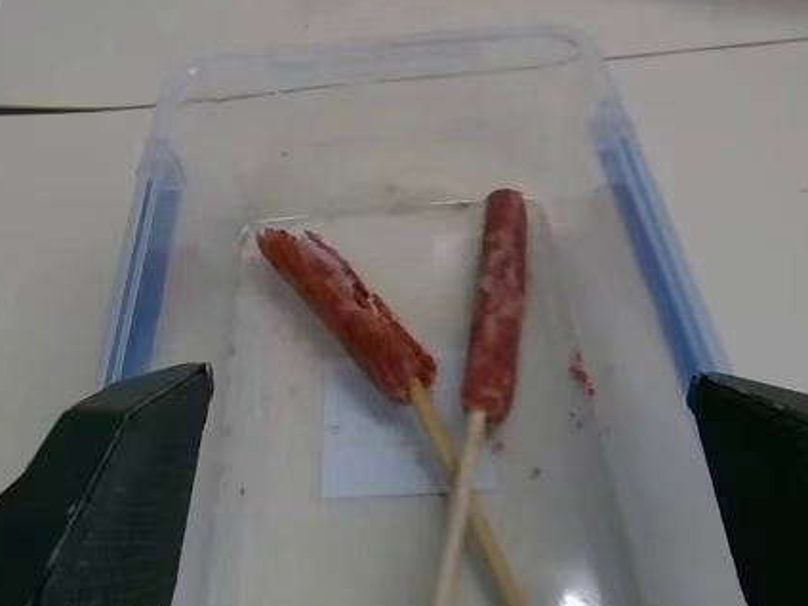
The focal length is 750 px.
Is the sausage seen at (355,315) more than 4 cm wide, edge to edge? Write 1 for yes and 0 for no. 0
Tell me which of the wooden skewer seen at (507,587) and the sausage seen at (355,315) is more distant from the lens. sausage
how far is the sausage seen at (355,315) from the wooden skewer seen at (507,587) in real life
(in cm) 9.6
